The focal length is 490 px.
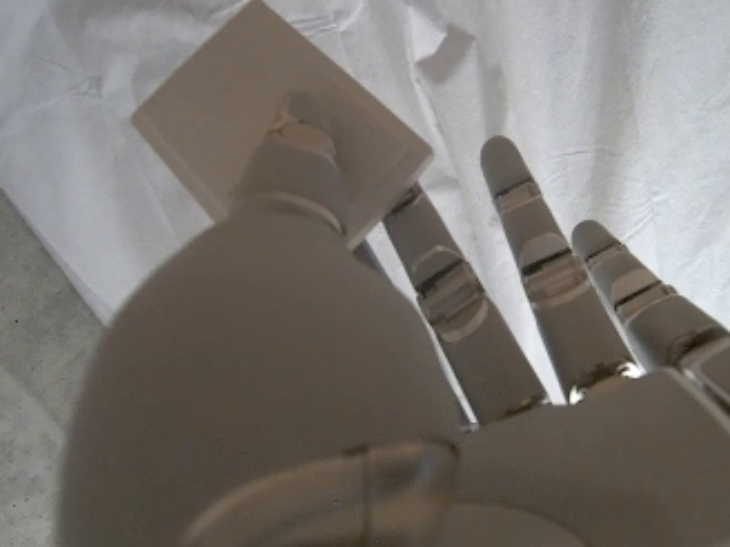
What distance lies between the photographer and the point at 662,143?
573 mm

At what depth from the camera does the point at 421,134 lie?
684 millimetres

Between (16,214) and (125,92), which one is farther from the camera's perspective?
(16,214)

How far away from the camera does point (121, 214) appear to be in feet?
2.967

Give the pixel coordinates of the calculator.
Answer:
(234, 94)

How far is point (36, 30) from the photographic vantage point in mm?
759

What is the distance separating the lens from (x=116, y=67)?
2.513ft

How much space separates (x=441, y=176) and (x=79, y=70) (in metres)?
0.537

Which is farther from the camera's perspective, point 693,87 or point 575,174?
point 575,174

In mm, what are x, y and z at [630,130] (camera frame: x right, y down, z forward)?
(332, -164, 577)

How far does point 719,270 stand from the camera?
0.626m

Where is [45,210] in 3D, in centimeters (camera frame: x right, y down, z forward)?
(-51.2, -9.4, 90.1)

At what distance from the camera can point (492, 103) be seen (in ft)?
2.004

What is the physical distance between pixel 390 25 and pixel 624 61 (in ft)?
0.935

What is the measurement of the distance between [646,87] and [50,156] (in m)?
0.868

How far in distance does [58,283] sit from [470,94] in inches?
31.74

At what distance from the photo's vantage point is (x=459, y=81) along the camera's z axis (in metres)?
0.615

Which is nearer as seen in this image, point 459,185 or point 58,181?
point 459,185
